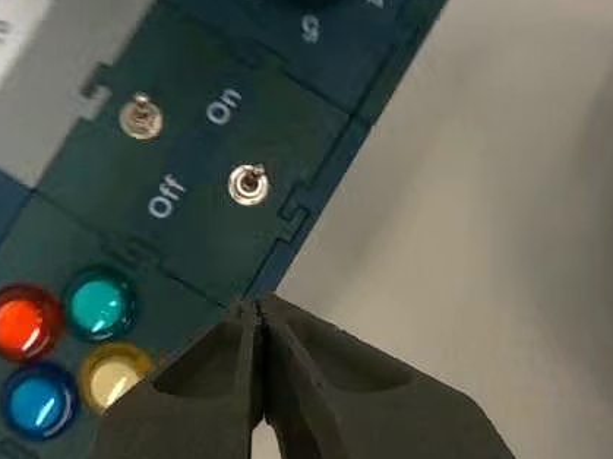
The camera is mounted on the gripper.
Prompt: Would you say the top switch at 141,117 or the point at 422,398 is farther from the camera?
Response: top switch at 141,117

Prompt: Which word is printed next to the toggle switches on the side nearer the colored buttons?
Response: The word "Off"

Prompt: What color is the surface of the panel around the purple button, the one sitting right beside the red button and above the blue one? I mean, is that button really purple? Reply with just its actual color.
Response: Green

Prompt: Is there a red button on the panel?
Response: Yes, there is a red button on the panel.

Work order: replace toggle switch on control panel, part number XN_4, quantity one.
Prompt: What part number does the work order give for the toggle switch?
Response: XN_4

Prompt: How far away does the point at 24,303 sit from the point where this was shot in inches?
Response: 9.7

